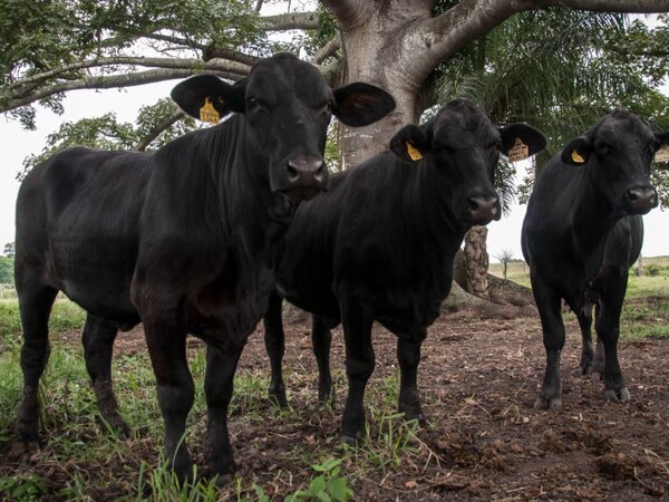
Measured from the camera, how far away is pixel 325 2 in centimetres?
1211

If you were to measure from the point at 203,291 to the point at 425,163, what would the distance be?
1827 mm

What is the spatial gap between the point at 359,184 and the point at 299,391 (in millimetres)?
2037

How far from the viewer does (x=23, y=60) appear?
11679 millimetres

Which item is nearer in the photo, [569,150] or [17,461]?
[17,461]

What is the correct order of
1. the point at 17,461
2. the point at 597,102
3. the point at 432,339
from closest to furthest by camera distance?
the point at 17,461 → the point at 432,339 → the point at 597,102

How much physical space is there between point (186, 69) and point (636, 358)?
36.6ft

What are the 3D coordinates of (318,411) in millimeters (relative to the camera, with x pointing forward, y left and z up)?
(5403, 119, -1183)

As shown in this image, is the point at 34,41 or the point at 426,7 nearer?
the point at 34,41

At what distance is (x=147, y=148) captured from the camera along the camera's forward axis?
18.0m

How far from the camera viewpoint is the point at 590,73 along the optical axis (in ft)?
47.0

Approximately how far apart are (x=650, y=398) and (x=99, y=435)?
4.04 m

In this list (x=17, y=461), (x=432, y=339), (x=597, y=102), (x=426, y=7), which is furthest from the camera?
(x=597, y=102)

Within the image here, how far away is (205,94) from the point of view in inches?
153

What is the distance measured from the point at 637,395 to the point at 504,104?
9729 mm

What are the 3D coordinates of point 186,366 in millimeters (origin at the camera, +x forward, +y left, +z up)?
(3866, 781, -610)

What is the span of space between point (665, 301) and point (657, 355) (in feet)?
25.6

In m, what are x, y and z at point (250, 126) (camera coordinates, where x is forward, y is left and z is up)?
(3.74, 0.43, 0.64)

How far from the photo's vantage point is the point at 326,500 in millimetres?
3084

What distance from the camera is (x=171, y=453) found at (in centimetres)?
375

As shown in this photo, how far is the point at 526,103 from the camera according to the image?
1417 centimetres

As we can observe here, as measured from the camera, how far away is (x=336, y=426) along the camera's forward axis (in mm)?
4977

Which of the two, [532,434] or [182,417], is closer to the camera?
[182,417]
